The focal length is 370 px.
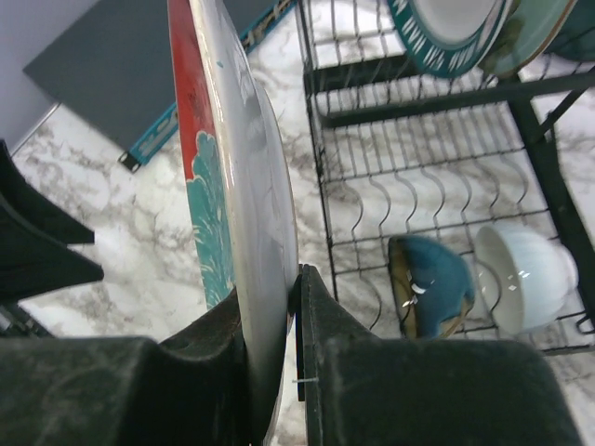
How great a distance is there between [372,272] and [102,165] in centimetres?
45.7

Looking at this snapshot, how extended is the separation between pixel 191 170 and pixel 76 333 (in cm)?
38.2

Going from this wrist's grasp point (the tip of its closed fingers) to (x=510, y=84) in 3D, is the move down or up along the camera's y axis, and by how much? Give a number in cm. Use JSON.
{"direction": "up", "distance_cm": 12.3}

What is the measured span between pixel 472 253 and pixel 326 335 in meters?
0.446

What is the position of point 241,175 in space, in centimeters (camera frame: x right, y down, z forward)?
(-1.4, -1.2, 8.9)

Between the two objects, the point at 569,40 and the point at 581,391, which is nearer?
the point at 569,40

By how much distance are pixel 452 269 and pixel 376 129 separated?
0.271 metres

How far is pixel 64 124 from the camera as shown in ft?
2.052

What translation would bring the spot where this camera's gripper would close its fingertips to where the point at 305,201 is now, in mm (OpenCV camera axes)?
(13, -54, 371)

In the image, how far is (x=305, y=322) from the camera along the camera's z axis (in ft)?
0.288

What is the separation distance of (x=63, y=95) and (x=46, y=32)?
0.134 metres

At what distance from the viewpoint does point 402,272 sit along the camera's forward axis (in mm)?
440

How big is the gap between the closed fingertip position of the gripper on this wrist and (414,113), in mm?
188

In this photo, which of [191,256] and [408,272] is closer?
[408,272]

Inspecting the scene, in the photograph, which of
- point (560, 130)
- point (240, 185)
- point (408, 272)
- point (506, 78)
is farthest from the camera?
point (560, 130)

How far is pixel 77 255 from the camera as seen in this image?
0.944 ft

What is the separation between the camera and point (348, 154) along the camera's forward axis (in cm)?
53.7

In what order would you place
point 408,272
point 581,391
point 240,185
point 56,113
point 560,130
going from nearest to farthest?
point 240,185, point 408,272, point 581,391, point 560,130, point 56,113

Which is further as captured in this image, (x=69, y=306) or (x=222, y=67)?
(x=69, y=306)

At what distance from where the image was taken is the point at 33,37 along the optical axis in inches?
23.99

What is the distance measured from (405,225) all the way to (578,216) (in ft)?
0.629

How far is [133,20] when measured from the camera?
628 mm

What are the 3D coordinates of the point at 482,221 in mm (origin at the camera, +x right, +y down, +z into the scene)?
(241, -5, 478)

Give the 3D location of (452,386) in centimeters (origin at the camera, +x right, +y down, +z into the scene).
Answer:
(1.3, 1.4, 3.1)

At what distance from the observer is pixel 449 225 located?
0.482 m

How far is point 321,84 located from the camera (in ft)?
1.711

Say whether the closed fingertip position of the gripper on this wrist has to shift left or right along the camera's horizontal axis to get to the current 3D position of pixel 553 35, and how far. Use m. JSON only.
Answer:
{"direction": "right", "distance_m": 0.160}
